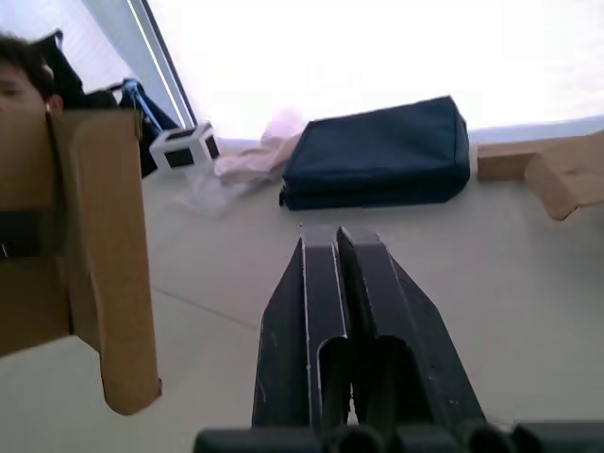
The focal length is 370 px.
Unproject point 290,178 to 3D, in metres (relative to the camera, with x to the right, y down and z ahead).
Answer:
(-0.015, -0.061, 0.488)

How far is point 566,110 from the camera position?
1.921ft

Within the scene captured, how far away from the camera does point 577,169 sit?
1.032 feet

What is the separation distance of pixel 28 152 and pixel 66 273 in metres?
0.05

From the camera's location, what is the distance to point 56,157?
141 millimetres

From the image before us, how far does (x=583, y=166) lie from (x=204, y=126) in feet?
2.09

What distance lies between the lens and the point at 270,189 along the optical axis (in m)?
0.59

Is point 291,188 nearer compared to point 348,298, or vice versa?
point 348,298

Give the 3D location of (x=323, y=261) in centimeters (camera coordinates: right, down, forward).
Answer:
(0.4, 0.7, 7.5)

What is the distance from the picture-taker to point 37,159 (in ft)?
0.45

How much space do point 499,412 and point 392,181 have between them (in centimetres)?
27.2

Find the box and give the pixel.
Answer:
[85, 237]

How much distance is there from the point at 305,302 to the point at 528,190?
420 mm

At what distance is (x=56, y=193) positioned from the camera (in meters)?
0.14

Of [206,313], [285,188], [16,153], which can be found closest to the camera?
[16,153]

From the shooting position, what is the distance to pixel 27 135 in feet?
0.44

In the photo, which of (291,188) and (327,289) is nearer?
(327,289)

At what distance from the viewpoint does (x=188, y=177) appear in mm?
725
